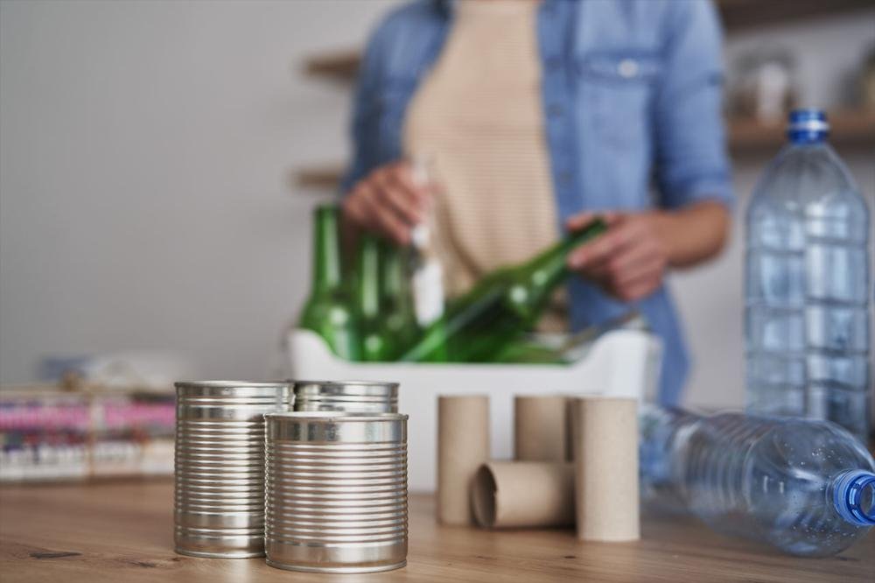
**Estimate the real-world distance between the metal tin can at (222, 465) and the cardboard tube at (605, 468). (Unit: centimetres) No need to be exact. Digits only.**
27

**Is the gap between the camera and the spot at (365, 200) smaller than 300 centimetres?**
Yes.

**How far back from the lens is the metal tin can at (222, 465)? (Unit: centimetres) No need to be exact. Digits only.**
95

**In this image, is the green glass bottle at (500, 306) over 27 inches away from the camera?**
Yes.

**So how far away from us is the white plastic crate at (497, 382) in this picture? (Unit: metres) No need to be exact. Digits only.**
1.30

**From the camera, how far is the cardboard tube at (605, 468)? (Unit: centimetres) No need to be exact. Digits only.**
104

